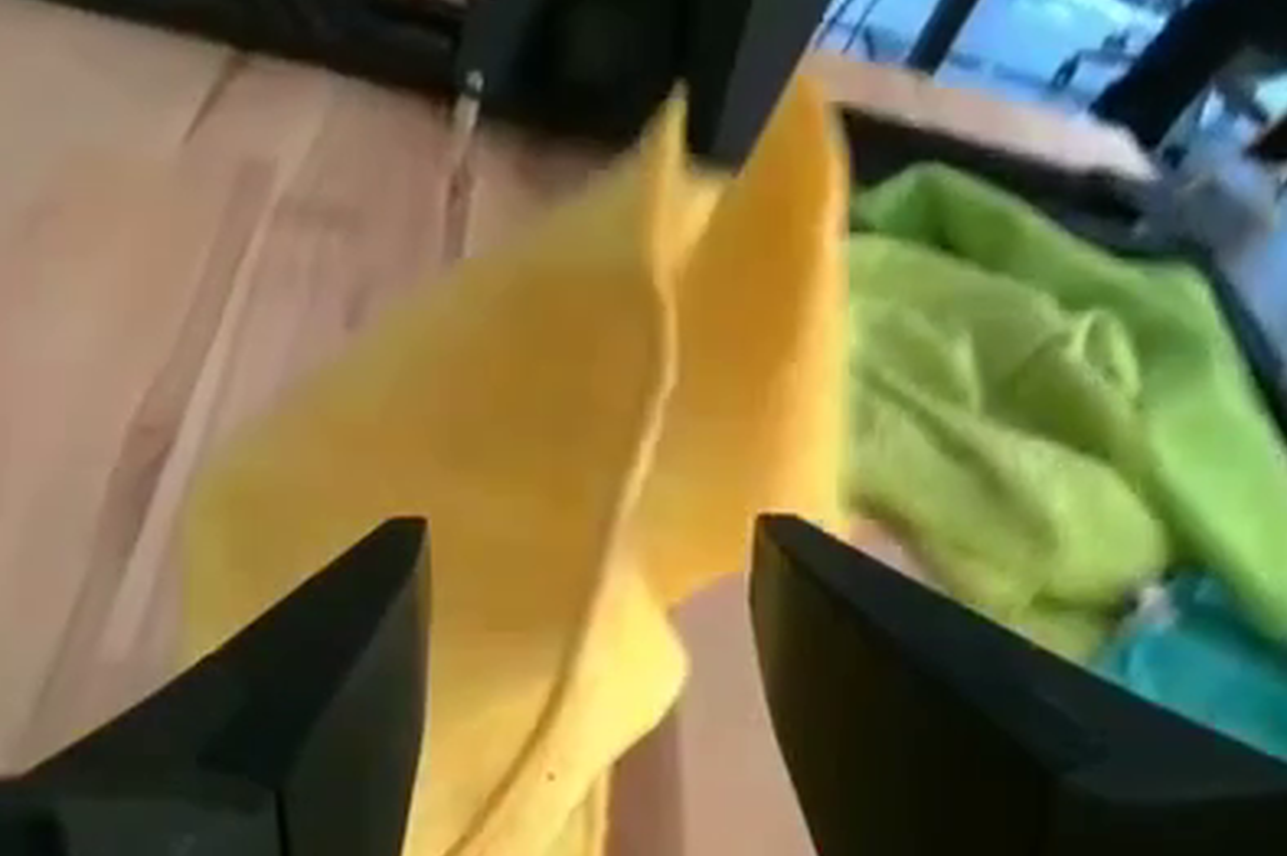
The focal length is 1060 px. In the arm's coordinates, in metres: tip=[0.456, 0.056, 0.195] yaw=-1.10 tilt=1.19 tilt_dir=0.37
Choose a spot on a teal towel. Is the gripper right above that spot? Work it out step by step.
Teal towel: pixel (1190, 655)
Spot straight below the gripper: below the picture
Gap right in the picture ~ 0.294 m
Gap up in the picture ~ 0.146 m
Picture right, in the arm's axes = (cos(yaw), sin(yaw)) = (cos(-1.10), sin(-1.10)) = (0.454, -0.891)
Picture up, in the arm's axes = (-sin(yaw), cos(yaw)) = (0.891, 0.454)
Move = gap right * picture right + gap up * picture up = 0.294 * (0.454, -0.891) + 0.146 * (0.891, 0.454) = (0.264, -0.196) m
Target = tip + move = (0.456, 0.056) + (0.264, -0.196) = (0.720, -0.140) m
Length of the move = sqrt(0.264**2 + (-0.196)**2) = 0.329 m
Lined up (within 0.02 m)? 0.329 >= 0.02, so no
